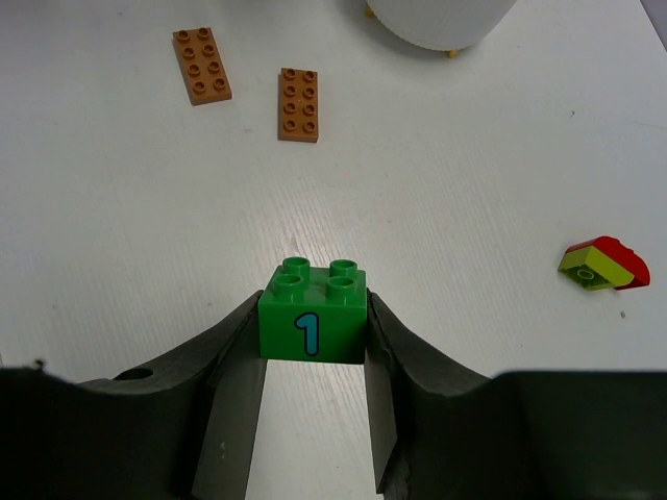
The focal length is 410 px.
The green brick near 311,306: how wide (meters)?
0.03 m
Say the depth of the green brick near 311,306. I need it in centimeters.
12 cm
